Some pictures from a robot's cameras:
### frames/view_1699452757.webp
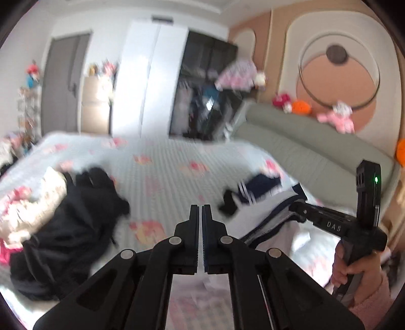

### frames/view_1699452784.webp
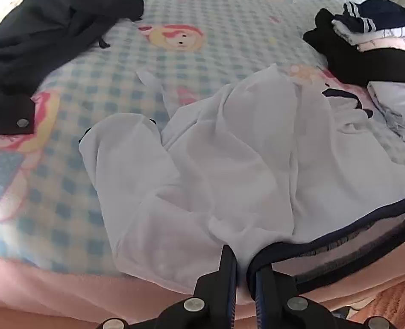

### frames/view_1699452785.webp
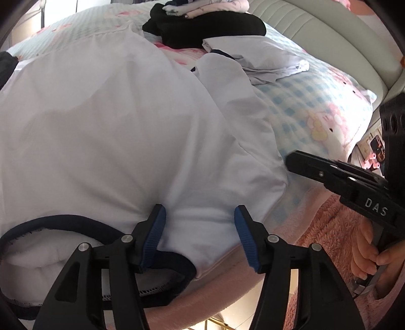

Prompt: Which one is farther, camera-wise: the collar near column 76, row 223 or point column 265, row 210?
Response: Point column 265, row 210.

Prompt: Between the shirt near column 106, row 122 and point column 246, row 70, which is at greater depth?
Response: Point column 246, row 70.

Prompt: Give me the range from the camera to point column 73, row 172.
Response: 8.8 cm.

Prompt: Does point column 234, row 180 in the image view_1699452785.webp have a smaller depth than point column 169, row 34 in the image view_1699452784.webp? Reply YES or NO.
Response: YES.

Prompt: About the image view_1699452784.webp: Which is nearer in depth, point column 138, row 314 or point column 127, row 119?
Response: Point column 138, row 314.

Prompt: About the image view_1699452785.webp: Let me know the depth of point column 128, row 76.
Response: 13.4 cm.

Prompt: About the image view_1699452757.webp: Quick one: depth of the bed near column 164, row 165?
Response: 98.3 cm.

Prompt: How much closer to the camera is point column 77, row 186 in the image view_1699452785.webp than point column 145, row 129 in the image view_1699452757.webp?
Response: 183.7 cm.

